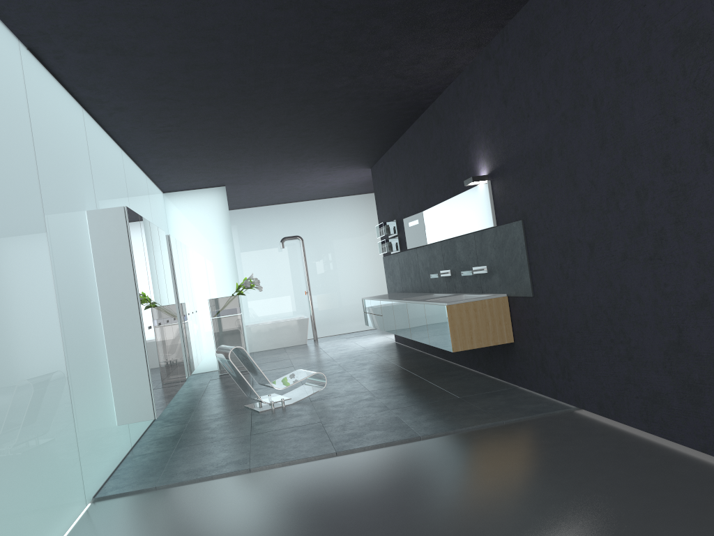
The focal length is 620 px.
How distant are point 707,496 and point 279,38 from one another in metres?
4.89

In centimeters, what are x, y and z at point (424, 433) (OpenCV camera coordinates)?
(63, 140, 572)

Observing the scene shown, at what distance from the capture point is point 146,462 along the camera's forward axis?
610 cm

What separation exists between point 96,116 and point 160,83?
4.21 ft

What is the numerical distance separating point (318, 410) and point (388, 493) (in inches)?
123

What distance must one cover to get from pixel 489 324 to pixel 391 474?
2.76 meters

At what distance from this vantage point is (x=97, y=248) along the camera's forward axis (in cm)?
630

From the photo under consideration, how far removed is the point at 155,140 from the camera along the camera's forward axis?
8594mm

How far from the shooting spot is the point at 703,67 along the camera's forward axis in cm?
370

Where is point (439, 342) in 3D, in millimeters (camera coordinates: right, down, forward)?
(988, 727, 7391)

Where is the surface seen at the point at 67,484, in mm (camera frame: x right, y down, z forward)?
(-2162, 1513, 4624)

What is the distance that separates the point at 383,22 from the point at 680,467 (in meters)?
4.36

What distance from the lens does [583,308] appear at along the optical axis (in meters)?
5.46

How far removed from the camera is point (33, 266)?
15.0 ft

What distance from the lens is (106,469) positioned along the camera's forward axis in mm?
5694

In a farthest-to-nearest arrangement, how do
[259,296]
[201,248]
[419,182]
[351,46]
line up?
[259,296]
[201,248]
[419,182]
[351,46]

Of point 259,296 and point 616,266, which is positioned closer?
point 616,266

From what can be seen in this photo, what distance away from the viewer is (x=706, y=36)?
12.0 feet

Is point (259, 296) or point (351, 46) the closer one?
point (351, 46)

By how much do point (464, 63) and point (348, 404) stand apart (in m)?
4.25

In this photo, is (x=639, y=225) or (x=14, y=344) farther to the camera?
(x=639, y=225)

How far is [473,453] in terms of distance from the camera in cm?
496

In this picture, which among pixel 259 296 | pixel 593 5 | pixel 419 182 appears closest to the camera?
pixel 593 5
